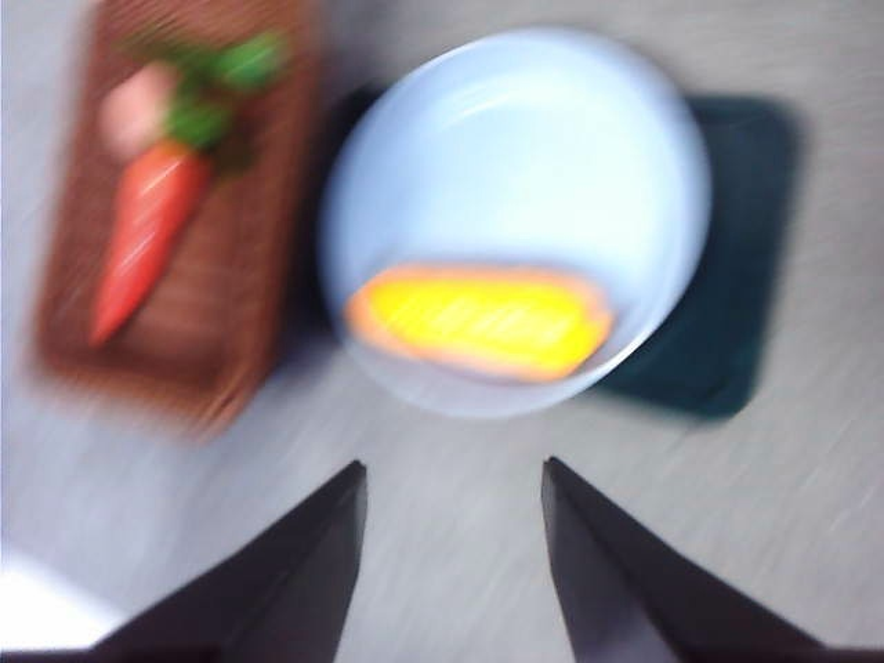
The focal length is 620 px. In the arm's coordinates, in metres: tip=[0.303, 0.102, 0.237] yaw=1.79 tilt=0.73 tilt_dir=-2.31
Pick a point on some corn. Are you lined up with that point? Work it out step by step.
Corn: at (477, 322)
Spot straight below the gripper: (649, 471)
Gap right in the picture ~ -0.068 m
Gap up in the picture ~ 0.071 m
Picture right, in the arm's axes = (cos(yaw), sin(yaw)) = (cos(1.79), sin(1.79)) = (-0.217, 0.976)
Picture up, in the arm's axes = (-sin(yaw), cos(yaw)) = (-0.976, -0.217)
Move = gap right * picture right + gap up * picture up = -0.068 * (-0.217, 0.976) + 0.071 * (-0.976, -0.217) = (-0.055, -0.082) m
New position = tip + move = (0.303, 0.102) + (-0.055, -0.082) = (0.248, 0.020) m
Distance to move = sqrt((-0.055)**2 + (-0.082)**2) = 0.099 m
Lined up (within 0.02 m)? 0.099 >= 0.02, so no
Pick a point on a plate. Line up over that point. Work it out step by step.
Plate: at (526, 154)
Spot straight below the gripper: (649, 471)
Gap right in the picture ~ -0.052 m
Gap up in the picture ~ 0.170 m
Picture right, in the arm's axes = (cos(yaw), sin(yaw)) = (cos(1.79), sin(1.79)) = (-0.217, 0.976)
Picture up, in the arm's axes = (-sin(yaw), cos(yaw)) = (-0.976, -0.217)
Move = gap right * picture right + gap up * picture up = -0.052 * (-0.217, 0.976) + 0.170 * (-0.976, -0.217) = (-0.155, -0.088) m
New position = tip + move = (0.303, 0.102) + (-0.155, -0.088) = (0.148, 0.014) m
Distance to move = sqrt((-0.155)**2 + (-0.088)**2) = 0.178 m
Lined up to begin with (within 0.02 m)? 0.178 >= 0.02, so no
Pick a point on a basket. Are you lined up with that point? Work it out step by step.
Basket: at (178, 346)
Spot straight below the gripper: (649, 471)
Gap right in the picture ~ -0.297 m
Gap up in the picture ~ 0.077 m
Picture right, in the arm's axes = (cos(yaw), sin(yaw)) = (cos(1.79), sin(1.79)) = (-0.217, 0.976)
Picture up, in the arm's axes = (-sin(yaw), cos(yaw)) = (-0.976, -0.217)
Move = gap right * picture right + gap up * picture up = -0.297 * (-0.217, 0.976) + 0.077 * (-0.976, -0.217) = (-0.011, -0.307) m
New position = tip + move = (0.303, 0.102) + (-0.011, -0.307) = (0.292, -0.205) m
Distance to move = sqrt((-0.011)**2 + (-0.307)**2) = 0.307 m
Lined up (within 0.02 m)? 0.307 >= 0.02, so no
